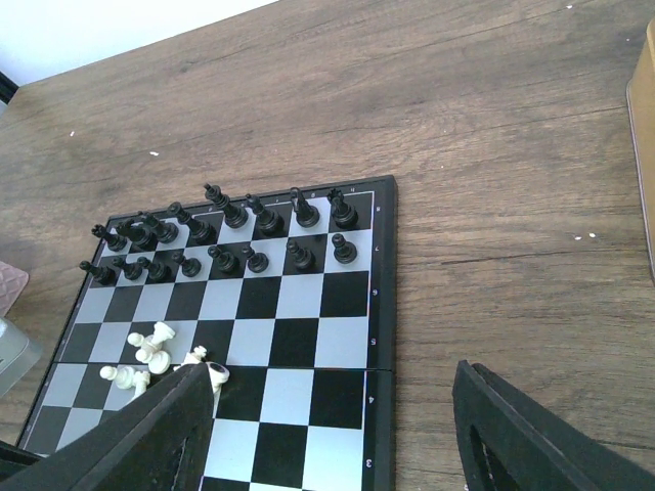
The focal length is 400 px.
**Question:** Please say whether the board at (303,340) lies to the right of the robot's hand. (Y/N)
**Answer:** N

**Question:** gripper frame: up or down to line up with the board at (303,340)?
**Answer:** Down

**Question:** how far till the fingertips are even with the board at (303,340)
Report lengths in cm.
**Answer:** 13.3 centimeters

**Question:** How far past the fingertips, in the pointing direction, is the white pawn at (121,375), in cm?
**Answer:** 14.4 centimeters

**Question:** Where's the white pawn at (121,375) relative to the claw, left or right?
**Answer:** Left

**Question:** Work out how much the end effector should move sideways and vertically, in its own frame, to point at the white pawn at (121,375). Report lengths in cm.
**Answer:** Left 15.0 centimeters / down 13.3 centimeters

